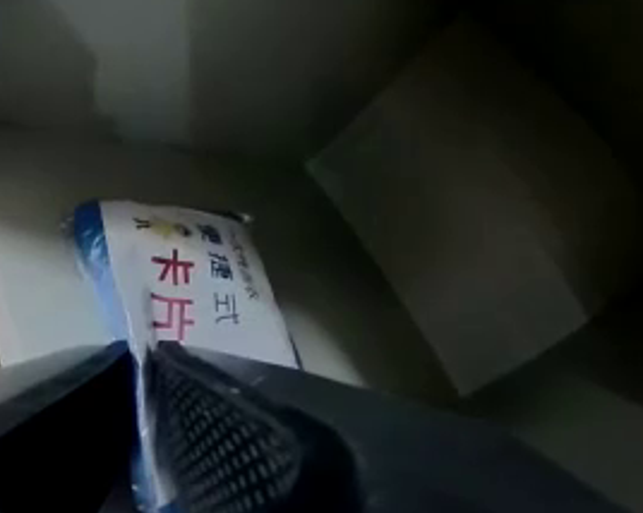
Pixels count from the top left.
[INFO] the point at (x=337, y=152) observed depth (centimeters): 39
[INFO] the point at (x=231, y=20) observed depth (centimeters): 15
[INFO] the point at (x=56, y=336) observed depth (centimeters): 9
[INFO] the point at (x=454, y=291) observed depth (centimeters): 38
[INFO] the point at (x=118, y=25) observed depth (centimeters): 11
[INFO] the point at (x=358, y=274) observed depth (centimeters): 34
